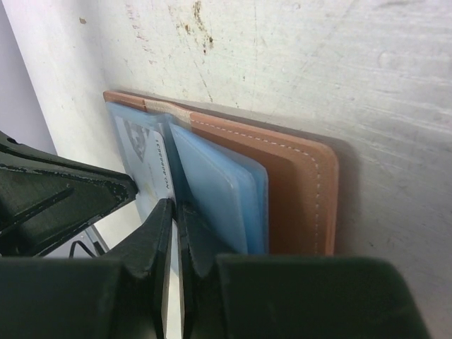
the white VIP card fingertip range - 4 centimeters.
